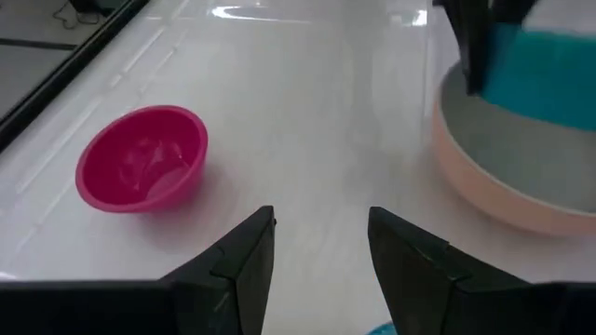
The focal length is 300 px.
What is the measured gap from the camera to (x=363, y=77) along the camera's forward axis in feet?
1.255

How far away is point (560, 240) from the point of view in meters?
0.248

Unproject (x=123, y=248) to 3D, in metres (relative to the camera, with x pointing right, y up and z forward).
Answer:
(-0.161, -0.071, 0.273)

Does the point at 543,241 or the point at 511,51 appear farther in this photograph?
the point at 543,241

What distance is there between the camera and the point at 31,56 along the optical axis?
2118 millimetres

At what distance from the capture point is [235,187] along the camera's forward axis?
30.3 centimetres

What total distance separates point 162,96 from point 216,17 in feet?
0.631

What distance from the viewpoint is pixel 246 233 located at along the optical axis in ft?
0.269

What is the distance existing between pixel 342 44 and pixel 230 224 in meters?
0.299

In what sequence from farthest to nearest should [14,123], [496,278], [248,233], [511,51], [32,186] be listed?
[14,123]
[32,186]
[511,51]
[248,233]
[496,278]

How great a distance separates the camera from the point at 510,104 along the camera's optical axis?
0.684 ft

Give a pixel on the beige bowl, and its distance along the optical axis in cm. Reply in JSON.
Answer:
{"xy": [504, 186], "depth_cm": 19.5}

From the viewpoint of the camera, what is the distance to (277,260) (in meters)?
0.257

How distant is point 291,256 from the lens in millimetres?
258

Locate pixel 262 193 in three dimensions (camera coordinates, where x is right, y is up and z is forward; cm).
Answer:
(-3.8, -2.2, 29.7)

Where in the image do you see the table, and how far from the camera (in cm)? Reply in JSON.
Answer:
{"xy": [298, 140], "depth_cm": 33.2}

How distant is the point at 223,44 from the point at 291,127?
0.674ft

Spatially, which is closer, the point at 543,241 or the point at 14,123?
the point at 543,241

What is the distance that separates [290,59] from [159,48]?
20.7 centimetres
